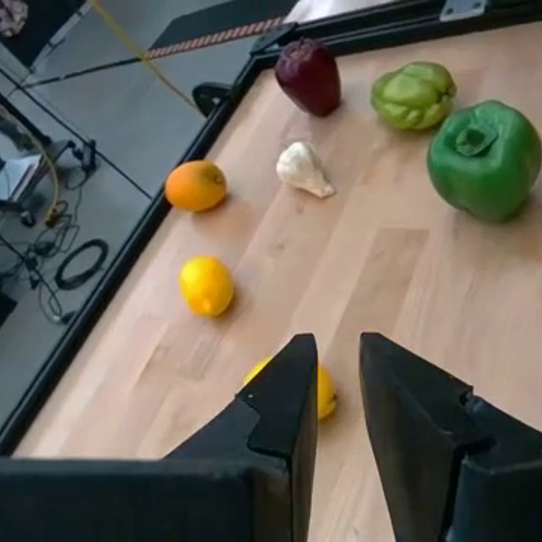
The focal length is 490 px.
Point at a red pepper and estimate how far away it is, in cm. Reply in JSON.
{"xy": [306, 68], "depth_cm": 54.8}
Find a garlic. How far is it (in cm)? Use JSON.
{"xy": [300, 164], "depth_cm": 50.0}
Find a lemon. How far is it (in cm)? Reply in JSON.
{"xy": [205, 276], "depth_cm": 45.6}
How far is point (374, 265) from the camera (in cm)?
42.8
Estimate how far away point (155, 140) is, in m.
2.89
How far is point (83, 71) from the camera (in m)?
4.35
